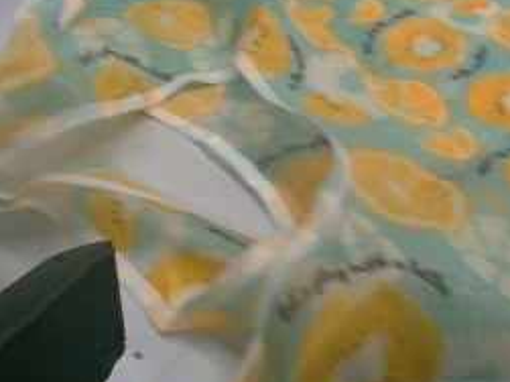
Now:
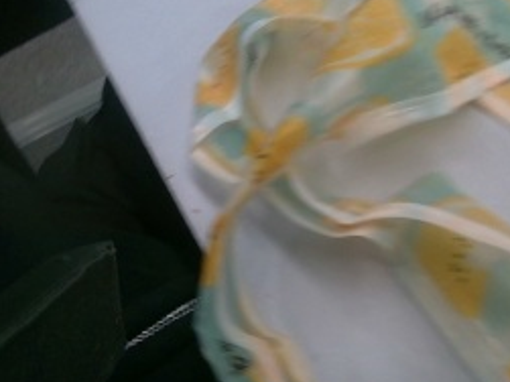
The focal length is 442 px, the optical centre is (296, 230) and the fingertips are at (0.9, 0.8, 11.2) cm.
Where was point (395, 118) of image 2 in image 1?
[57, 127]
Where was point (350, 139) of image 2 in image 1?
[20, 145]
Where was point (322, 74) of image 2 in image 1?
out of view
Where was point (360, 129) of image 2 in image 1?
[26, 137]
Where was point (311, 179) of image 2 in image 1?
out of view
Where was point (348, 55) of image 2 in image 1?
out of view
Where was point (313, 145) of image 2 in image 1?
out of view
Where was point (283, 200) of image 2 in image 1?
out of view
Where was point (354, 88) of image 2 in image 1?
out of view
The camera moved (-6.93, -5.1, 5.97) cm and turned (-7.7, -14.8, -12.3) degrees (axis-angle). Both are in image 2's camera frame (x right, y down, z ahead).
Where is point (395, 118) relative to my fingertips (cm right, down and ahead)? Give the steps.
Same point in image 1: (57, 127)
Lens distortion: small
Without the rotation = (57, 127) rotated by (7.7, 14.8, 12.3) degrees = (212, 39)
Parallax in x = 212 - 395 = -183 px
Pixels from centre = 212 - 296 = -84 px
Depth = (focal length * move right - pixels from centre * move ahead) / parallax = (442 * (-6.93) - (-84) * 5.97) / (-183) = (-3063.06 - (-501.48)) / (-183) = -2561.58 / (-183) = 14.0 cm
Right of the camera = (x - centre x) * depth / focal length = (395 - 296) * 14.0 / 442 = 3.1 cm
Down from the camera = (y - centre y) * depth / focal length = (118 - 230) * 14.0 / 442 = -3.5 cm
Offset = (right, down, depth) - fingertips = (3.1, -3.5, 14.0) - (0.9, 0.8, 11.2) = (2.2, -4.3, 2.8) cm
Between the fingers? no
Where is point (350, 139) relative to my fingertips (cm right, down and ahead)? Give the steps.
Same point in image 1: (20, 145)
Lens distortion: small
Without the rotation = (20, 145) rotated by (7.7, 14.8, 12.3) degrees = (179, 53)
Parallax in x = 179 - 350 = -171 px
Pixels from centre = 179 - 296 = -117 px
Depth = (focal length * move right - pixels from centre * move ahead) / parallax = (442 * (-6.93) - (-117) * 5.97) / (-171) = (-3063.06 - (-698.49)) / (-171) = -2364.57 / (-171) = 13.8 cm
Right of the camera = (x - centre x) * depth / focal length = (350 - 296) * 13.8 / 442 = 1.7 cm
Down from the camera = (y - centre y) * depth / focal length = (139 - 230) * 13.8 / 442 = -2.8 cm
Offset = (right, down, depth) - fingertips = (1.7, -2.8, 13.8) - (0.9, 0.8, 11.2) = (0.8, -3.6, 2.6) cm
Between the fingers? no
